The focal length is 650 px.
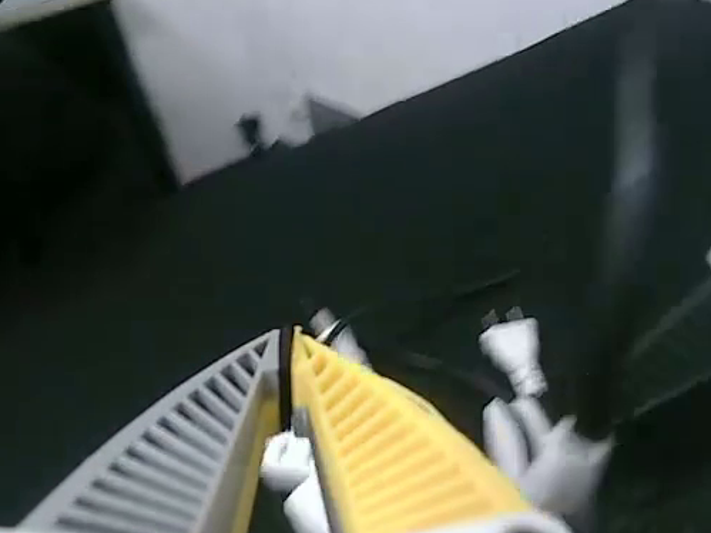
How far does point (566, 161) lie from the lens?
0.463 m

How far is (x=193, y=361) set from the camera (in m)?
0.361

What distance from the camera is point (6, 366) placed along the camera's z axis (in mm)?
380

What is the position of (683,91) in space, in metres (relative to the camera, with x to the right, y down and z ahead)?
(0.254, -0.136, 0.512)

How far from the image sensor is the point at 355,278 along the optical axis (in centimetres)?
39.7

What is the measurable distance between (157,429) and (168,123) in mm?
1305

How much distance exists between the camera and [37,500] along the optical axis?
30.4 cm

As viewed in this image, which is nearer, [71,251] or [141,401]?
[141,401]

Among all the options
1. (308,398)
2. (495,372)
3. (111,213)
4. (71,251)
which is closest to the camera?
(308,398)

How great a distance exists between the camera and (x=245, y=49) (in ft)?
3.998

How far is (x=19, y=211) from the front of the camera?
1.575 ft

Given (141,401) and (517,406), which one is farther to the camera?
(141,401)

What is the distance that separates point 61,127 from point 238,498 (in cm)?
47.8

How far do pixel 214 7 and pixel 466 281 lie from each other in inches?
38.66

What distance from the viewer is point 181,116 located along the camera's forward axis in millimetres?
1306

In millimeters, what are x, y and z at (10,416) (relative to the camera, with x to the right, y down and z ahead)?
(-187, 81, 349)

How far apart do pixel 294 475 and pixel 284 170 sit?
28.8cm

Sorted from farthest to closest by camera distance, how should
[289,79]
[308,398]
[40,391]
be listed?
[289,79]
[40,391]
[308,398]

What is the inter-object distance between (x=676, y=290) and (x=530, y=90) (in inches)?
10.33

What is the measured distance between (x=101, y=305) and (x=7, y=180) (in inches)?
5.57

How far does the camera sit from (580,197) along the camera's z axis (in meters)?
0.429

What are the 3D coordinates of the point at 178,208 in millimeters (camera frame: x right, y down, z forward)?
(-137, -44, 494)

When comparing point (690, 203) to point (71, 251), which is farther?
point (71, 251)
